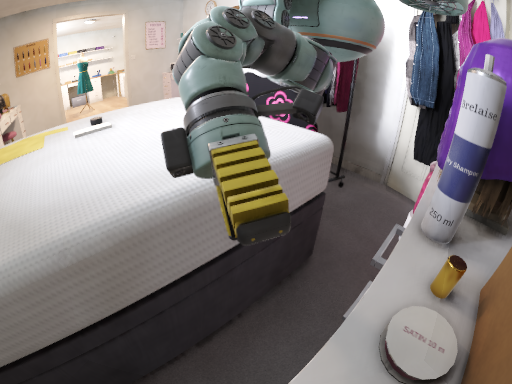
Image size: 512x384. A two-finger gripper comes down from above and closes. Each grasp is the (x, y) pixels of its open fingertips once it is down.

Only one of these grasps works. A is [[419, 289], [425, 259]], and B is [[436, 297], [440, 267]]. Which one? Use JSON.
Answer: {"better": "B", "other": "slips"}

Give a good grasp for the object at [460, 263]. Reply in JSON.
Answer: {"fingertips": [[428, 271], [459, 295]]}

